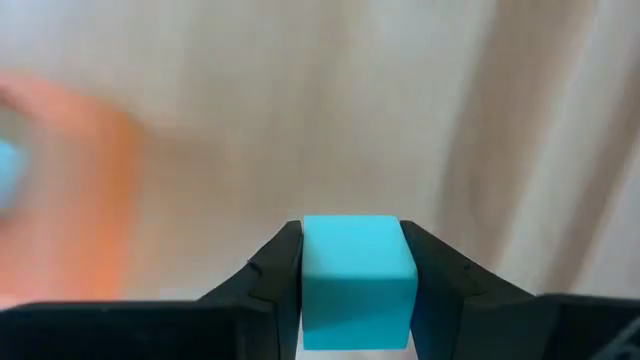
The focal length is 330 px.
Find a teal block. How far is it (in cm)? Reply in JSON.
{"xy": [358, 265], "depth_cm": 8.4}
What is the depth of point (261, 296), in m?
0.060
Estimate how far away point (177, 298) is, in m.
0.167
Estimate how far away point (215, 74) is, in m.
0.150
